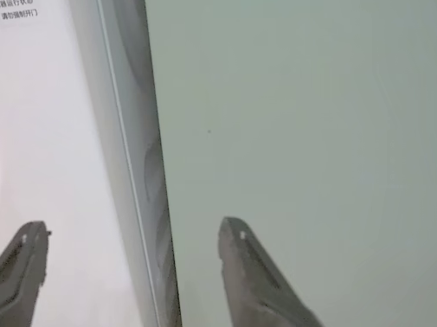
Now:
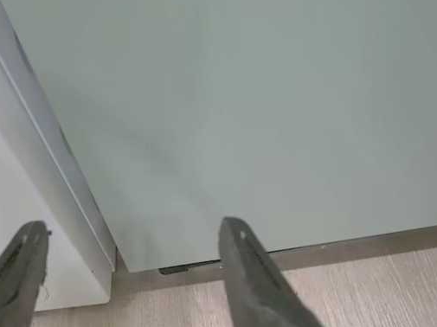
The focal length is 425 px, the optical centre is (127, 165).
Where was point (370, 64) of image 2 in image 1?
out of view
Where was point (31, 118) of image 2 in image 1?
[149, 244]
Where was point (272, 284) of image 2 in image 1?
on the gripper
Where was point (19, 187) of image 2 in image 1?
[120, 294]
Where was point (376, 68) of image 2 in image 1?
out of view
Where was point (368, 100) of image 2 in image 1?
out of view
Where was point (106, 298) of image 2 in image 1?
out of view
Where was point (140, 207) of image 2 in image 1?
out of view
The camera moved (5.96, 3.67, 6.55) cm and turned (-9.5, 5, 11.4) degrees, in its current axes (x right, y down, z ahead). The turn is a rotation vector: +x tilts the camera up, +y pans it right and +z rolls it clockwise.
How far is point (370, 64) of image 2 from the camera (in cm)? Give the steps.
Same point in image 1: out of view, so can't triangulate
Estimated depth ~ 25.5 cm
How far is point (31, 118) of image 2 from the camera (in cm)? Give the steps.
Same point in image 1: (149, 244)
Lens distortion: small
With the camera's turn undone = (149, 244) rotated by (9.5, -5, -11.4) degrees = (120, 171)
Shift in x = 120 - 31 = 89 px
Pixels from centre = 120 - 127 = -7 px
Depth = (focal length * move right - pixels from centre * move ahead) / shift = (425 * 5.96 - (-7) * 6.55) / 89 = (2533 - (-45.85)) / 89 = 2578.85 / 89 = 29.0 cm
